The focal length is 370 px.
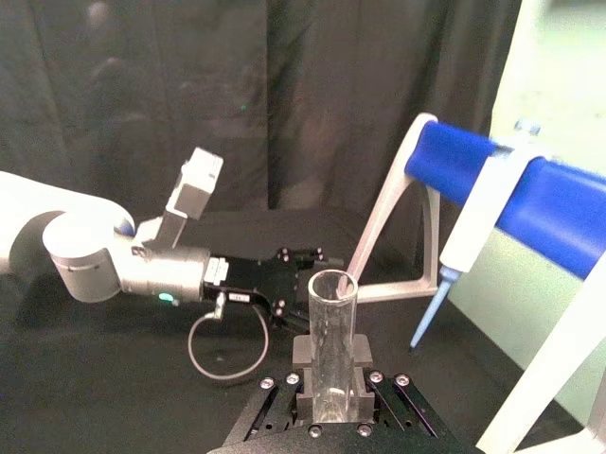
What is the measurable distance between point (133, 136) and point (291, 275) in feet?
1.566

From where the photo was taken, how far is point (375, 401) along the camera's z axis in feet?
0.441

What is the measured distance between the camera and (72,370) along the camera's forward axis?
40.6 centimetres

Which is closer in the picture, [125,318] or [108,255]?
[108,255]

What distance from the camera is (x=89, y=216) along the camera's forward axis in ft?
1.201

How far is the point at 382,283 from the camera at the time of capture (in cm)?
61.4

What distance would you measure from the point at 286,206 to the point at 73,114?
0.447 metres

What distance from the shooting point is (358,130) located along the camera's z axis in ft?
2.637

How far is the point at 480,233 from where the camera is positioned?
32.7 centimetres

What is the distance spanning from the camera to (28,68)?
607 millimetres

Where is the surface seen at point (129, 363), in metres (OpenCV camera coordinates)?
(-0.195, 0.154, 0.418)

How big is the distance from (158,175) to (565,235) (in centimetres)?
67.8

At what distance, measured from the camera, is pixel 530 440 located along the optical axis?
38.0cm

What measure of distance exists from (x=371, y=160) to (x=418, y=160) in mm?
402

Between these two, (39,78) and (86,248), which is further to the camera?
(39,78)

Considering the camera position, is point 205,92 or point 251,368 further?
point 205,92

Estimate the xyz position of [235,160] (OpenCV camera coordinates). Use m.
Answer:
(-0.136, -0.138, 0.761)
